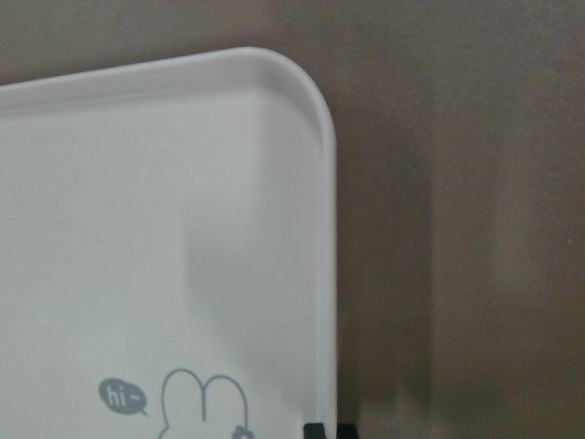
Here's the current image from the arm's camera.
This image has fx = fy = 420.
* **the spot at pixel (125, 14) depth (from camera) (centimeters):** 18.8
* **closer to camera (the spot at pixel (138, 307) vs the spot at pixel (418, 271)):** spot at pixel (418, 271)
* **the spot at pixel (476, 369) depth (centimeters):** 14.2
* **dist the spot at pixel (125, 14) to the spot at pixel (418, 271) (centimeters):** 16.6
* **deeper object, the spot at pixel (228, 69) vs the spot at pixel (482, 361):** spot at pixel (228, 69)
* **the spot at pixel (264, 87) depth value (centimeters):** 16.1
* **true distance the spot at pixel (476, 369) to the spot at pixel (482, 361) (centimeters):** 0.3
